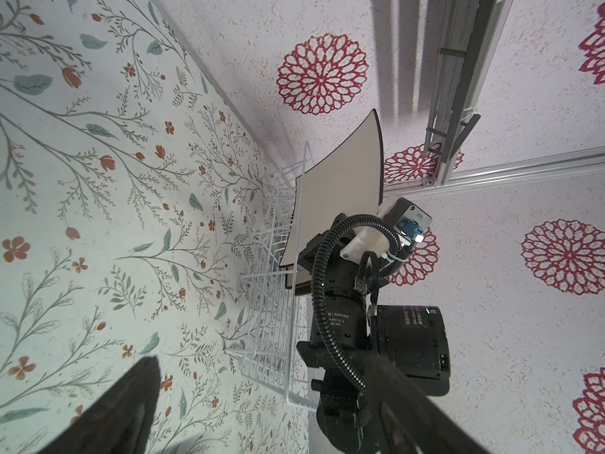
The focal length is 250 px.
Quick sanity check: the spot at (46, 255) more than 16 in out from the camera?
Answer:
no
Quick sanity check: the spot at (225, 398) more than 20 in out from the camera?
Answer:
no
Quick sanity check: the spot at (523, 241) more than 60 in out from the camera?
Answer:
no
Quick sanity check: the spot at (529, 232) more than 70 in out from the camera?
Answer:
no
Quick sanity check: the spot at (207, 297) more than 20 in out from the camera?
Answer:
no
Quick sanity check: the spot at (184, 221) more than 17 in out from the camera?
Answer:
no
